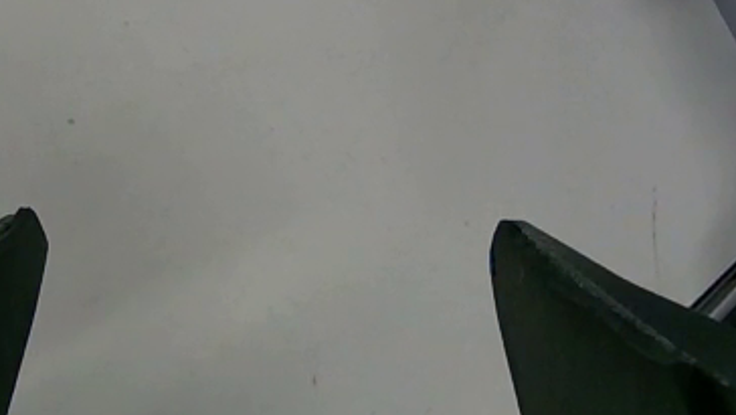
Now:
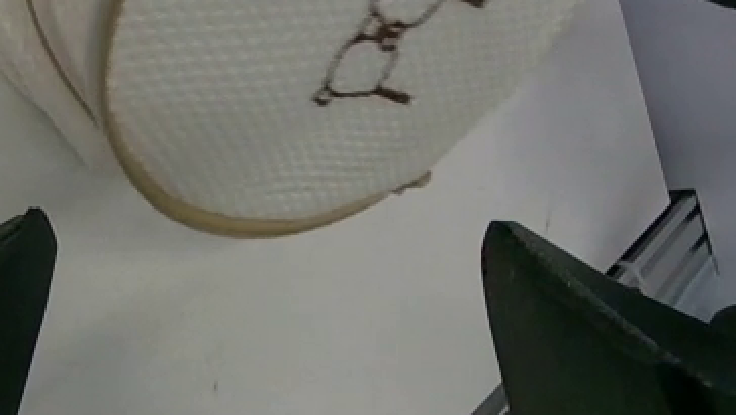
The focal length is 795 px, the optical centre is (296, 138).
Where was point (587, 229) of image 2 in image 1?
[707, 218]
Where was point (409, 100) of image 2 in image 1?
moved
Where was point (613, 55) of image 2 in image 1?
[712, 45]
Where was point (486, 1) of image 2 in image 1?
moved
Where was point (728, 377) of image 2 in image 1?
on the gripper
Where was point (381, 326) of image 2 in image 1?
[476, 323]
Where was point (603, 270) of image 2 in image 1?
[735, 257]
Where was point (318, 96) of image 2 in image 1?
moved
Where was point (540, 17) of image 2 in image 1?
moved
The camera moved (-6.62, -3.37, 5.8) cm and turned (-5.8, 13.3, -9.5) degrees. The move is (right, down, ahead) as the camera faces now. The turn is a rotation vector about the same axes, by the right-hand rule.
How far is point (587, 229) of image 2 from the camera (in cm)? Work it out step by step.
Same point in image 1: (707, 218)
Lens distortion: small
Without the rotation = (707, 218) rotated by (5.8, -13.3, 9.5) degrees = (483, 180)
Disparity in x = 483 − 587 = -104 px
Pixels from centre = 483 − 296 = 187 px
Depth = (focal length × move right − pixels from centre × move ahead) ÷ disparity = (795 × (-6.62) − 187 × 5.8) ÷ (-104) = (-5262.9 − 1084.6) ÷ (-104) = -6347.5 ÷ (-104) = 61.0 cm
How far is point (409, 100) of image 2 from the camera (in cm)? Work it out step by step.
Same point in image 1: it moved, so can't triangulate
Depth ≈ 24.8 cm
